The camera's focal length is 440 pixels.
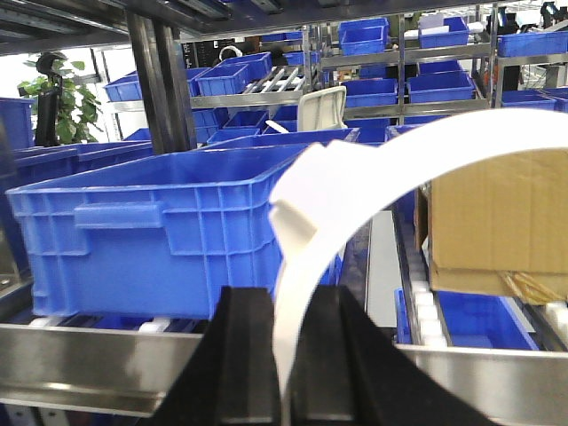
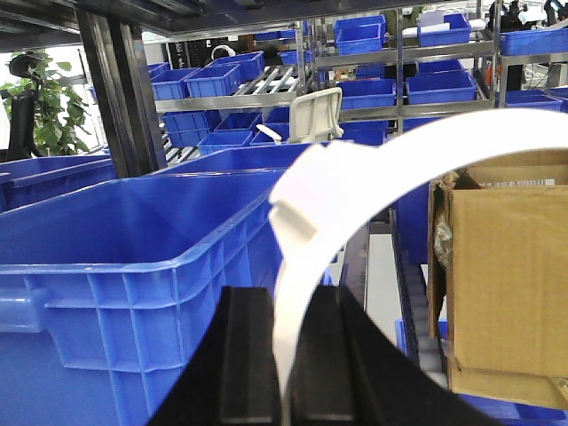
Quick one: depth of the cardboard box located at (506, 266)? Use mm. 369 mm
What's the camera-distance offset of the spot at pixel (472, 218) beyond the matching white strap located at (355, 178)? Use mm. 271 mm
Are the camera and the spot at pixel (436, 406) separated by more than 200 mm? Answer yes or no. No
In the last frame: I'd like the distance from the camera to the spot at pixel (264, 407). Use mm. 75 mm
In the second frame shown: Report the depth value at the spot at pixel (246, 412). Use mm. 74 mm
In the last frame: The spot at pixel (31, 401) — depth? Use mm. 355 mm
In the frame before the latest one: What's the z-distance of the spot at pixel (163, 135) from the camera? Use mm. 1063 mm
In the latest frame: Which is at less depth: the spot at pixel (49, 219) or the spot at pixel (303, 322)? The spot at pixel (303, 322)
